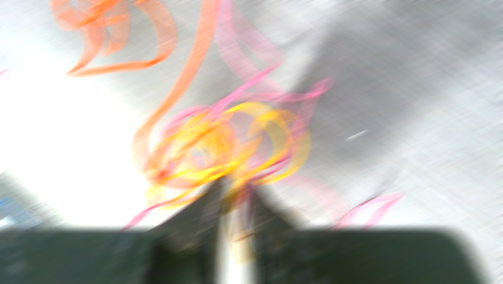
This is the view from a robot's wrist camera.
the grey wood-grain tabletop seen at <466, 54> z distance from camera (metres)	0.115
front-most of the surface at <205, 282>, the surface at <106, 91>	surface at <205, 282>
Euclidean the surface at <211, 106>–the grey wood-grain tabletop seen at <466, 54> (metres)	0.120
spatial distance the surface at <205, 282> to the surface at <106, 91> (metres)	0.171
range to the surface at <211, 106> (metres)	0.170
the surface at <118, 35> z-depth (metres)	0.171
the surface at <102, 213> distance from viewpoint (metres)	0.277
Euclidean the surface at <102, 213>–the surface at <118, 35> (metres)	0.183
